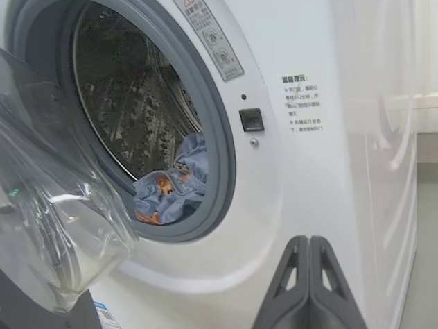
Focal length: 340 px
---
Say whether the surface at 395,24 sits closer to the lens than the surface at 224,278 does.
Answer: Yes.
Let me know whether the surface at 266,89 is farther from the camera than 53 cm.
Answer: No.
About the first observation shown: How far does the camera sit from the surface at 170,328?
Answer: About 55.2 cm.
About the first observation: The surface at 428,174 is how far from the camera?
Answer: About 82.1 cm.
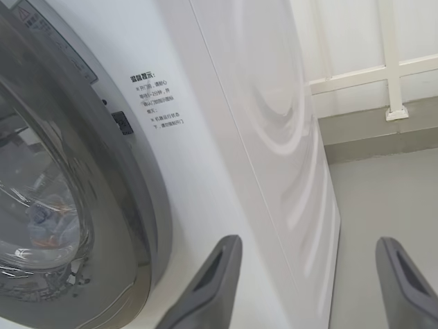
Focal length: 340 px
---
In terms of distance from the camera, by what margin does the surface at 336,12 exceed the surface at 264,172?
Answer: About 54.9 cm.
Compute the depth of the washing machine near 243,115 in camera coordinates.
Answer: About 34.5 cm.
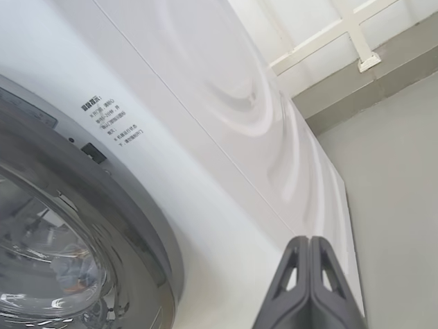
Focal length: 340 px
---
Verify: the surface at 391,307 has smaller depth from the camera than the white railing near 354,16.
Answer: Yes.
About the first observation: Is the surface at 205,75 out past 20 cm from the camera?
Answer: Yes.
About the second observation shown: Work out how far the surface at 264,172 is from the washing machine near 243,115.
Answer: About 6.5 cm.
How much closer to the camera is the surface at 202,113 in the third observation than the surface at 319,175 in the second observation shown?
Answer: 21.2 cm.
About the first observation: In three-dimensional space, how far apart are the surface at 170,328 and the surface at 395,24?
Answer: About 53.3 cm.
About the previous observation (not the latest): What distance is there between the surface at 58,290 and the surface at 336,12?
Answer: About 89.5 cm.
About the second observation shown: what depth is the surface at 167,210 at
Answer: About 33.4 cm.
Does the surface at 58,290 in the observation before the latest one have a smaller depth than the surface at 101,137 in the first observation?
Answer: Yes.
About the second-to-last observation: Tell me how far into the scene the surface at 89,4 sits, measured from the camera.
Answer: About 28.0 cm.
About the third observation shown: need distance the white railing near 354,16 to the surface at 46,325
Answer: About 94.0 cm.
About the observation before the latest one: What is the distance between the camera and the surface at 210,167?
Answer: About 30.5 cm.
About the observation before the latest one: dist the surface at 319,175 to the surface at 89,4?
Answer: About 41.7 cm.
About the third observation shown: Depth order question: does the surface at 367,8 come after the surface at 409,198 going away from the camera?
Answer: Yes.
